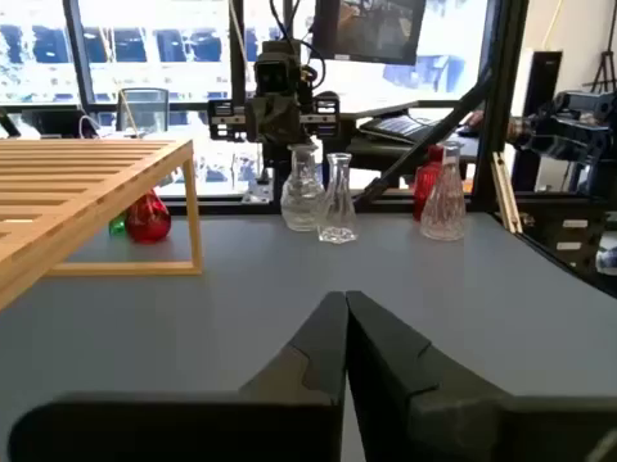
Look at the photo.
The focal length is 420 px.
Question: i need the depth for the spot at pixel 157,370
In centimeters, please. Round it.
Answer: 35 cm

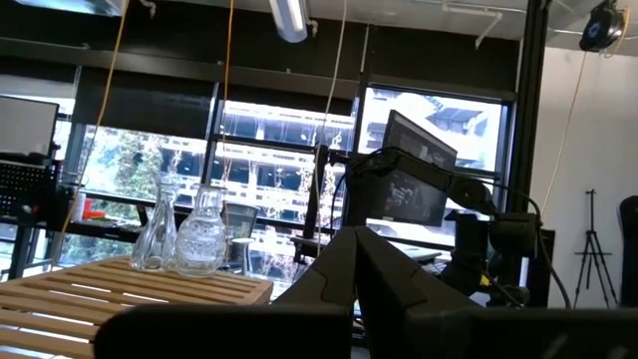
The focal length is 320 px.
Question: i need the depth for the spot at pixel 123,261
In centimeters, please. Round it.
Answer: 48 cm

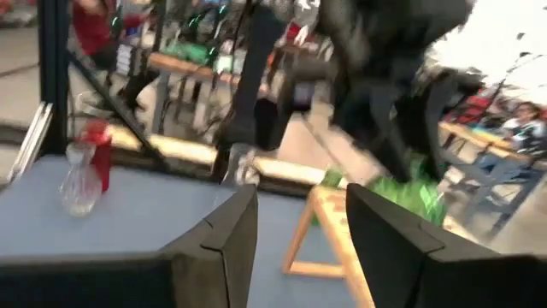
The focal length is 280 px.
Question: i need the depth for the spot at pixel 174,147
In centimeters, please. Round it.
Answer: 76 cm

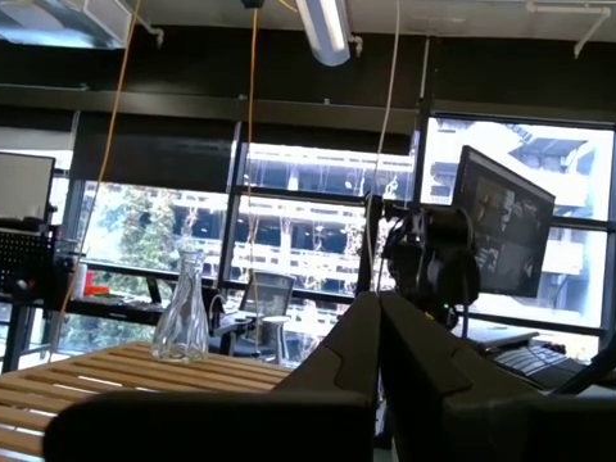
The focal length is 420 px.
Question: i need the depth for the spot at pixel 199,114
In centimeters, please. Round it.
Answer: 348 cm

